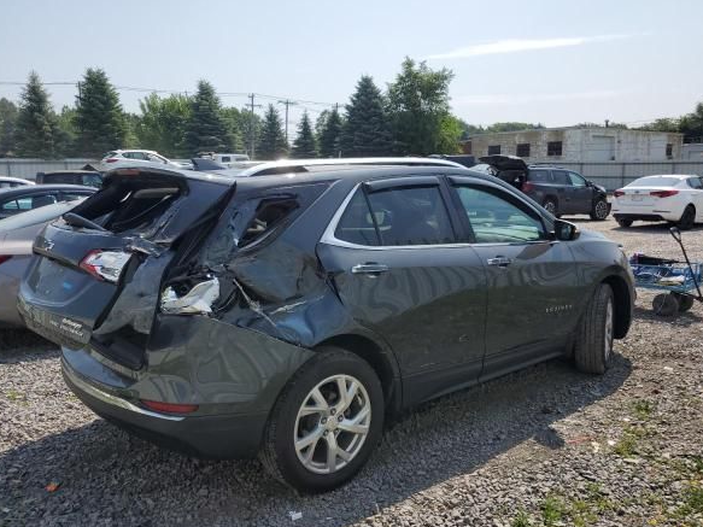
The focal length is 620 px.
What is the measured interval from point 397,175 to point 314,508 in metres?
2.01

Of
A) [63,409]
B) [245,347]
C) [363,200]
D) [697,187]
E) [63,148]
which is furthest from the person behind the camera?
[63,148]

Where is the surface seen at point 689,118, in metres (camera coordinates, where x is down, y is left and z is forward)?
(-18.62, -43.45, 79.46)

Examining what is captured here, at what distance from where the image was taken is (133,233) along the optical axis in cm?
322

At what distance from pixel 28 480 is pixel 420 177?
2.94 metres

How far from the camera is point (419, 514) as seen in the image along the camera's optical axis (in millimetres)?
3149

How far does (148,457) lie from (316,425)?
1.24 meters

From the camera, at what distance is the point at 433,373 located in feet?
12.4

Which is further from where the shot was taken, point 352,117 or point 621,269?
point 352,117

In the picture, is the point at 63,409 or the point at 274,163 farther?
the point at 63,409

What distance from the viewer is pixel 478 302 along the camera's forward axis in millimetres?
3979

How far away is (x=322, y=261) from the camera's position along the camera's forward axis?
3256 mm

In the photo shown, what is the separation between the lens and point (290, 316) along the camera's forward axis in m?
3.09

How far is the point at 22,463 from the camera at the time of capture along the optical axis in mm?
3691

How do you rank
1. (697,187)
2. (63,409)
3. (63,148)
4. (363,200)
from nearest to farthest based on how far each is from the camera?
(363,200) < (63,409) < (697,187) < (63,148)

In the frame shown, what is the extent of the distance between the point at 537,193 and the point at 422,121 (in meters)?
36.4

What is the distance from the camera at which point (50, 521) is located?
122 inches

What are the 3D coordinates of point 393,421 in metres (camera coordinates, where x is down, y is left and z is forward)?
(0.99, -0.26, 3.86)

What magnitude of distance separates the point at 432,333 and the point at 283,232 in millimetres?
1138

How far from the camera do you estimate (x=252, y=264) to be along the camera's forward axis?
3.05 m

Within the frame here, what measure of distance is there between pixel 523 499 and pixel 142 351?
2091 millimetres

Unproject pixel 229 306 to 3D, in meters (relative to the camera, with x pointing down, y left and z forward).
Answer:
(0.21, 0.58, 2.95)

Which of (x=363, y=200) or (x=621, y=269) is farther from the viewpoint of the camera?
(x=621, y=269)
